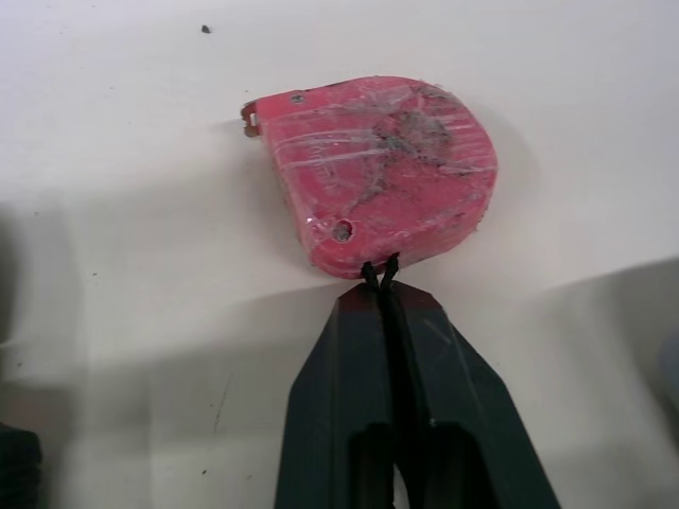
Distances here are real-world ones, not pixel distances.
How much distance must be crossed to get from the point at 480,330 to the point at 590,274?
32 mm

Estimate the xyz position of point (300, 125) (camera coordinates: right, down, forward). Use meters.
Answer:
(-0.011, -0.035, 0.108)

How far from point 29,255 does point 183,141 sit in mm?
51

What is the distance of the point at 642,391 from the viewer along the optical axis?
86 mm

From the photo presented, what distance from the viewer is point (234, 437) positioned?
0.276 feet

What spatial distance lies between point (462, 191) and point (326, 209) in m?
0.032

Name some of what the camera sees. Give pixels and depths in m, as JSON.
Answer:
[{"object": "red tape measure", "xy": [377, 171], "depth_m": 0.100}]

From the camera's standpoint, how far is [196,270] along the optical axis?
10.3 cm

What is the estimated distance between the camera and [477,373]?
0.066 meters

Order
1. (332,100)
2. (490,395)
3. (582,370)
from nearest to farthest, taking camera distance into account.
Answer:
1. (490,395)
2. (582,370)
3. (332,100)

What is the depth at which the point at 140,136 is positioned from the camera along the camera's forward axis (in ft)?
0.411

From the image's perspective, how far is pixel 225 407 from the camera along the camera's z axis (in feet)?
0.286

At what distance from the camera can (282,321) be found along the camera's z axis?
0.318 ft

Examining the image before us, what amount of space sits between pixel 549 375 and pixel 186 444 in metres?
0.076

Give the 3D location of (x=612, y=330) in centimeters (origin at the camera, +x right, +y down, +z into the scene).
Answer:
(6.1, 1.6, 9.3)

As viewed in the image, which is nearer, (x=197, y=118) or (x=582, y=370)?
(x=582, y=370)

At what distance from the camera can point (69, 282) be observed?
0.102 m

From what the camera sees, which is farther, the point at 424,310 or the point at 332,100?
the point at 332,100
